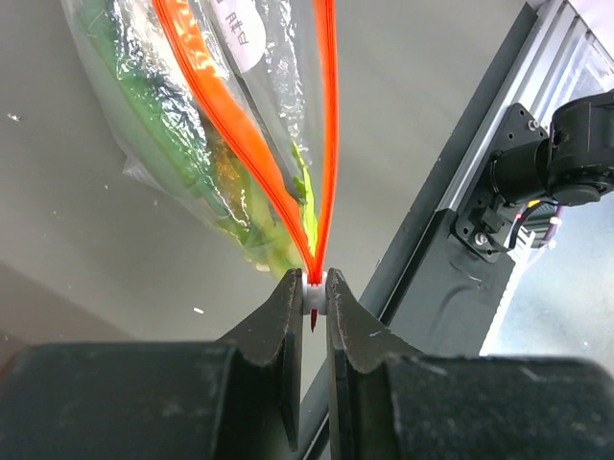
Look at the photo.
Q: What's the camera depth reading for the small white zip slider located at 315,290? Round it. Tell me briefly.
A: About 5 inches.
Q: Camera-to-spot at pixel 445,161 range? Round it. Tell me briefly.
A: About 17 inches from the camera.
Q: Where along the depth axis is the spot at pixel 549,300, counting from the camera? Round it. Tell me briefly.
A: Around 18 inches.
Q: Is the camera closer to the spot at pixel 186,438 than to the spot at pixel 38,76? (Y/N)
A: Y
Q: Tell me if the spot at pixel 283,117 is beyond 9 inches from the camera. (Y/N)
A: N
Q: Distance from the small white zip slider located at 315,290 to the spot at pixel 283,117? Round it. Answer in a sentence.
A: It's about 3 inches.
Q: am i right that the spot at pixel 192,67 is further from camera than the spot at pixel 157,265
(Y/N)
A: N
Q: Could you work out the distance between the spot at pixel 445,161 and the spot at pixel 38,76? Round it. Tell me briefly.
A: roughly 15 inches
